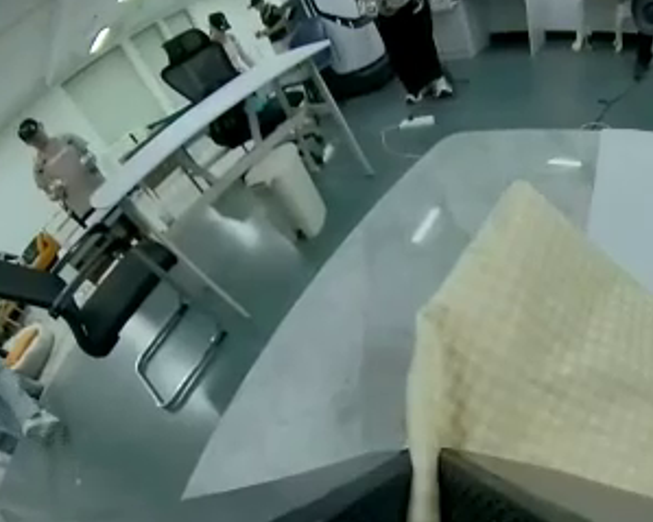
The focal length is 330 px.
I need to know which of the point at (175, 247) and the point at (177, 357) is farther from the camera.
point at (177, 357)
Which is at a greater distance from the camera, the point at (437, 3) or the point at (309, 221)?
point at (437, 3)
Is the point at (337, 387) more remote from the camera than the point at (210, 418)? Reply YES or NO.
NO
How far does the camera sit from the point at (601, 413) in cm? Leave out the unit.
10
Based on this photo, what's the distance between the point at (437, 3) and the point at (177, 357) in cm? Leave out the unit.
335
